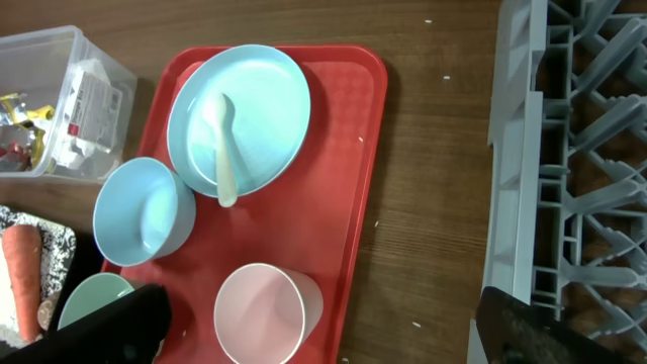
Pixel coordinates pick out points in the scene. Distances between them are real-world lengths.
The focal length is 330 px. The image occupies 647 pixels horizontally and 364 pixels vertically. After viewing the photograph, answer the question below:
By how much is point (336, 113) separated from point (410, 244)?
15.6 cm

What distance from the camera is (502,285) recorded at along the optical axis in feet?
0.71

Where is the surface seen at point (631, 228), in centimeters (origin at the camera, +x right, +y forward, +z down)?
(23.8, 24.8, 3.6)

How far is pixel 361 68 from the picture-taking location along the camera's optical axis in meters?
0.36

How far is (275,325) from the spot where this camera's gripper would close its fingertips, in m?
0.24

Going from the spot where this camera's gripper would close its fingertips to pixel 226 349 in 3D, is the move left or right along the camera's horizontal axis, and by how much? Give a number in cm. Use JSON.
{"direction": "left", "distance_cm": 7.0}

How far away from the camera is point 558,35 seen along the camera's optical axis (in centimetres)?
28.9

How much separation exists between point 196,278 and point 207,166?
12.8 cm

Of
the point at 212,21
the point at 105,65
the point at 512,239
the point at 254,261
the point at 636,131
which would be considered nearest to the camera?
the point at 512,239

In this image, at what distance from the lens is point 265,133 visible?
1.226ft

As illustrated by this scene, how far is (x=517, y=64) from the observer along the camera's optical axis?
0.797ft

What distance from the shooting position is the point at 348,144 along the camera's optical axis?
13.50 inches

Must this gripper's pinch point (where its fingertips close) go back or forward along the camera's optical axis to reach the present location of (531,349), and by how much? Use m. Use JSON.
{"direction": "back", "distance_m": 0.024}

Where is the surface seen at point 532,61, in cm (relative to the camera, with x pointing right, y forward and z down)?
(14.0, 21.5, -7.9)

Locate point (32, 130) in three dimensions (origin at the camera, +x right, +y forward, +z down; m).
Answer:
(-0.434, 0.490, -0.076)

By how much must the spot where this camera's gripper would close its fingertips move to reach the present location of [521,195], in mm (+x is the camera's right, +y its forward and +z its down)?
(120, 99, -26)

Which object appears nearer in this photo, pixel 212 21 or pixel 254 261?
pixel 254 261

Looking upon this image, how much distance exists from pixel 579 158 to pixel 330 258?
23.4 centimetres

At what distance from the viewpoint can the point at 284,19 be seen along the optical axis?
41.1 cm

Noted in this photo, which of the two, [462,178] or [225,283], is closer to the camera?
[225,283]

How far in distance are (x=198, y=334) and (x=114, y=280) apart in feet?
0.35

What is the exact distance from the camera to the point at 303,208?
342mm

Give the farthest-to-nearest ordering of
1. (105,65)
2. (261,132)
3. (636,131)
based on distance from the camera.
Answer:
(105,65), (261,132), (636,131)

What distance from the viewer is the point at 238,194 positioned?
34.0 centimetres

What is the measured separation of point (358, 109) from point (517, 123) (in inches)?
6.24

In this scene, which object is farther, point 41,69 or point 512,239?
point 41,69

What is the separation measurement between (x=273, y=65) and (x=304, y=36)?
0.174ft
